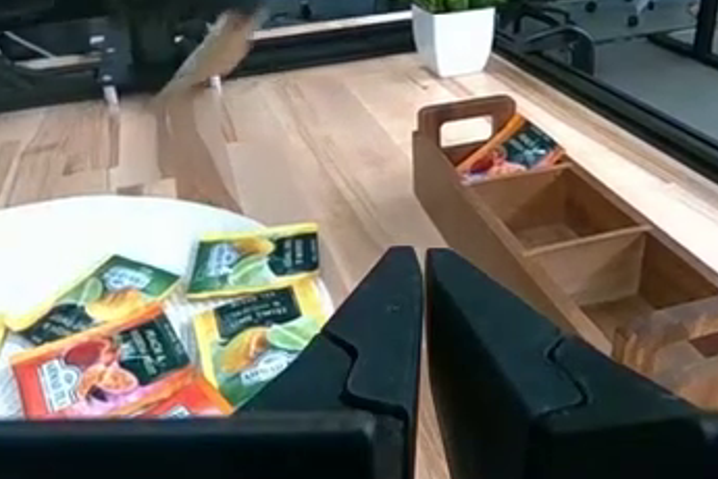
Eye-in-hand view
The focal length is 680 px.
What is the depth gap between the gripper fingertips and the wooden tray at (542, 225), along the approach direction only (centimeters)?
It's 27.4 centimeters.
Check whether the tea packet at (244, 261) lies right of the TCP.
no
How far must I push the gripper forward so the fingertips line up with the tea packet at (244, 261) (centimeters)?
Roughly 25.6 centimeters ahead of the tips.
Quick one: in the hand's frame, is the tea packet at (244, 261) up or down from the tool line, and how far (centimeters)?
It's 14.1 centimeters down.
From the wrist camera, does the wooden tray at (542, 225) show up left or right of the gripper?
Going by the photo, right.
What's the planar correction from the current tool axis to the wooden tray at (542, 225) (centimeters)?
Move 9.6 centimeters right and 12.6 centimeters down.
